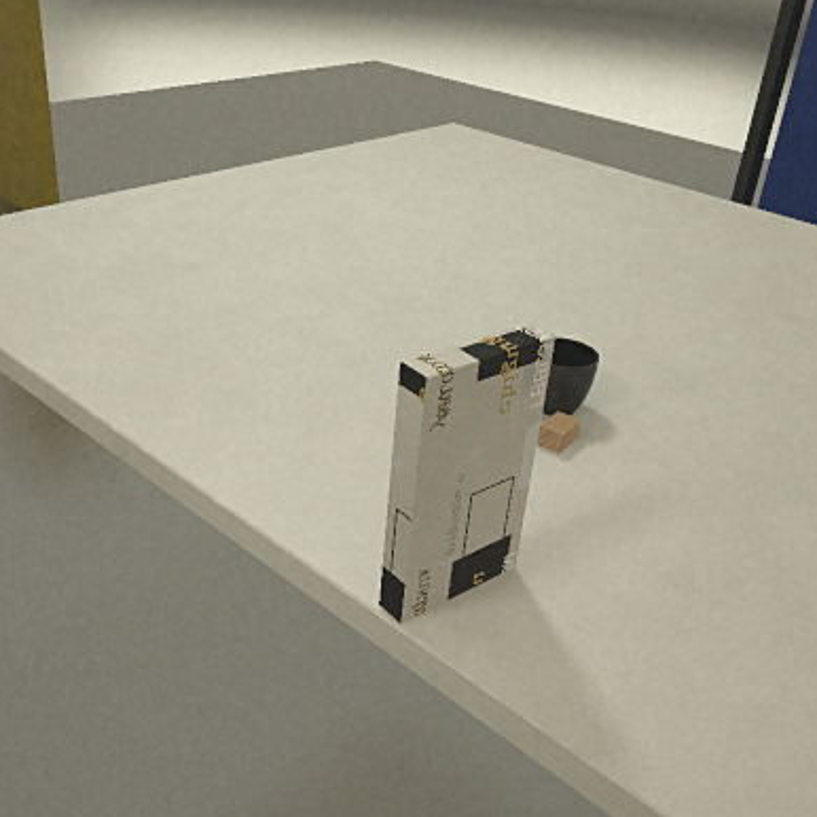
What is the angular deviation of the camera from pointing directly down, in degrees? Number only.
61
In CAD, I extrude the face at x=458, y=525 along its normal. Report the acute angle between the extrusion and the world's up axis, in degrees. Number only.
90
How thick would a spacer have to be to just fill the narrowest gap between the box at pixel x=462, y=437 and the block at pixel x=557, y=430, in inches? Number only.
6
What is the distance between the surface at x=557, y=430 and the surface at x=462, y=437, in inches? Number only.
11
